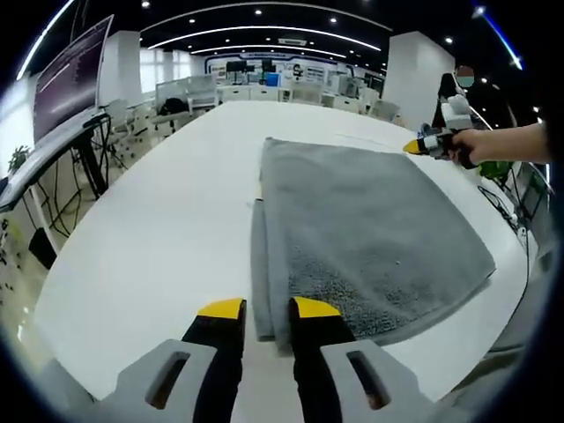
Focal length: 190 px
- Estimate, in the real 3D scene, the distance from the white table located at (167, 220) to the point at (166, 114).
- roughly 248.1 centimeters
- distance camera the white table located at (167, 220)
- Somewhere near 17.9 centimeters.
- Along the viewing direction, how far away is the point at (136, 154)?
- About 207.3 centimeters.
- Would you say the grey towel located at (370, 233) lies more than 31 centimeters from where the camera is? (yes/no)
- no
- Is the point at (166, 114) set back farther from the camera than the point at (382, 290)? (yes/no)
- yes
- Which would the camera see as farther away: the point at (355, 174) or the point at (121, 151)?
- I'd go with the point at (121, 151).
